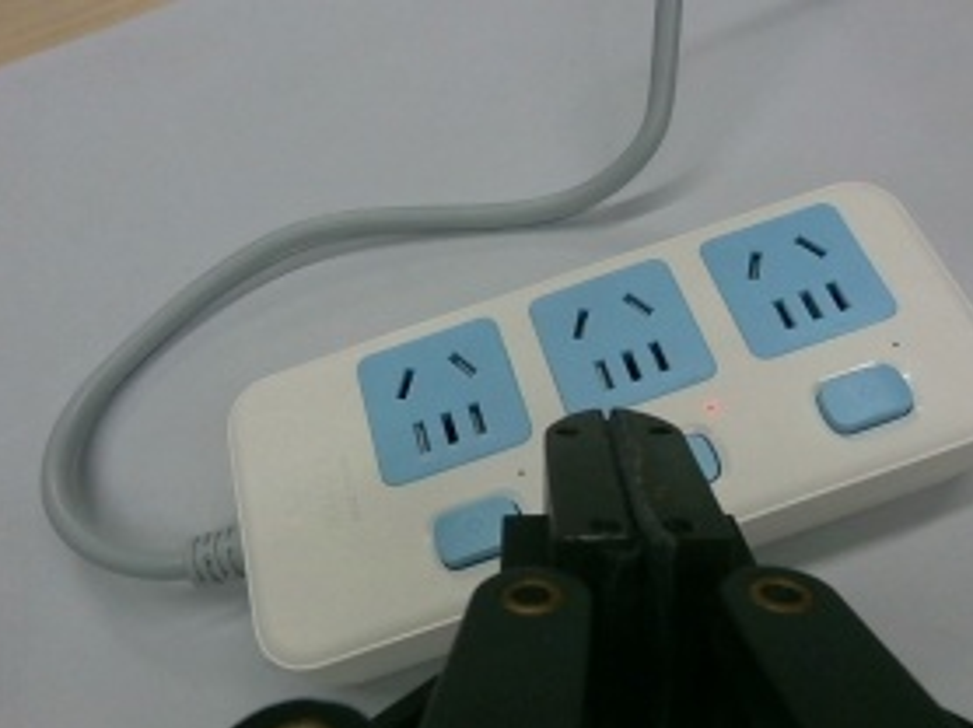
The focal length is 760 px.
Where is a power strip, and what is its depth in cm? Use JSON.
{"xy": [785, 330], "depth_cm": 16.6}
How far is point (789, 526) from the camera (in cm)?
16.2
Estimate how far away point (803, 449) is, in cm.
15.5
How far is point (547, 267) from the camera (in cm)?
21.8
